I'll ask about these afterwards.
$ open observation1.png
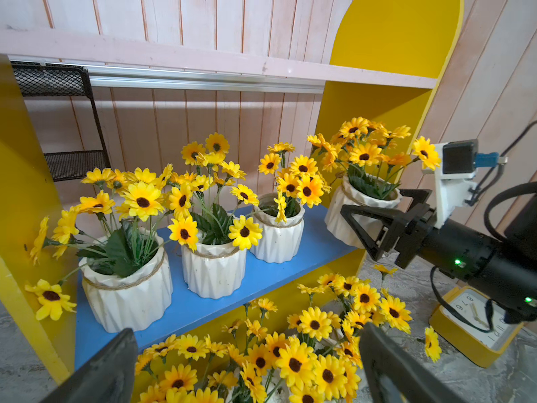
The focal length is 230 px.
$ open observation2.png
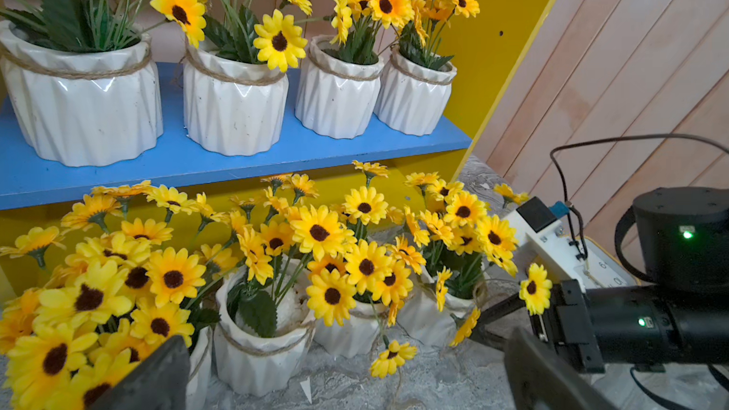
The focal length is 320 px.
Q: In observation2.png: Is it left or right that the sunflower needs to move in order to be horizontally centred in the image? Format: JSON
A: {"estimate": "left"}
